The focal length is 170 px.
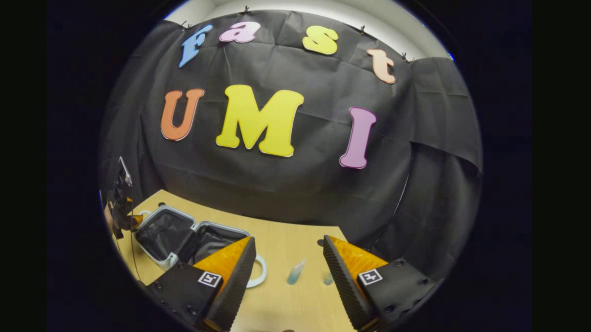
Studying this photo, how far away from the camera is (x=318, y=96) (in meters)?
0.749

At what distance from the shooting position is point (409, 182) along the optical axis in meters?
0.907

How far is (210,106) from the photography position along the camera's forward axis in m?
0.730

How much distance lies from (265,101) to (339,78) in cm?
41.0

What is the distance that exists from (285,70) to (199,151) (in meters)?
0.644

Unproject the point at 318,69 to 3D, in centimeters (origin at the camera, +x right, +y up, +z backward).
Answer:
(12.7, 57.4, -72.5)

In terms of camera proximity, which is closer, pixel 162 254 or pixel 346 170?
pixel 162 254

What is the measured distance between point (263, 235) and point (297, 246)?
166mm

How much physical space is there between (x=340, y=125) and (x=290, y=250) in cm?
69.0

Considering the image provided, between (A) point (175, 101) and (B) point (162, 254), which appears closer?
(B) point (162, 254)

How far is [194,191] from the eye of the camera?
31.25 inches

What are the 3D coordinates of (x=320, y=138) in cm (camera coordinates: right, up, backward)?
(11.9, 15.2, -78.2)

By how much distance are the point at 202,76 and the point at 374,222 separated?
4.779 feet

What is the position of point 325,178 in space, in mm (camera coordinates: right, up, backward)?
(153, -68, -824)

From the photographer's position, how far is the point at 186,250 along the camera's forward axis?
391mm

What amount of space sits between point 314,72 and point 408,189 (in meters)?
0.968

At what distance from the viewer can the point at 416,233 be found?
2.426ft

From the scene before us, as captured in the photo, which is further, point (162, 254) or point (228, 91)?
point (228, 91)

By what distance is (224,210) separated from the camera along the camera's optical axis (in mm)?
820

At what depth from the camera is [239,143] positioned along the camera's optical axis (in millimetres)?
762

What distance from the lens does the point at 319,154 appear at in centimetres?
78.6
